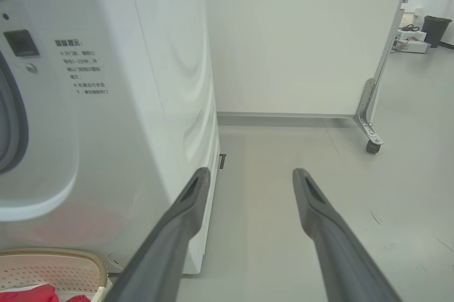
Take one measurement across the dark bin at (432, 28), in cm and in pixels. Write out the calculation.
Actual size ≈ 22.7 cm
Edge pixels: (423, 24), (443, 34)
Apparent size = sqrt((443 - 423)^2 + (34 - 24)^2) = 22 px
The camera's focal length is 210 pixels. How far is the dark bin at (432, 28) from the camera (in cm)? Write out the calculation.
Distance from the camera = focal length * actual size / apparent size = 210 * 22.7 / 22 = 216.7 cm
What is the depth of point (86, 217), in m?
0.285
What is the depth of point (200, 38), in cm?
42.4
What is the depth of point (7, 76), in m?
0.180
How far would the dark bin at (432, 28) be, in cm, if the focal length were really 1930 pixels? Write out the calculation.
Distance from the camera = focal length * actual size / apparent size = 1930 * 22.7 / 22 = 1991.4 cm
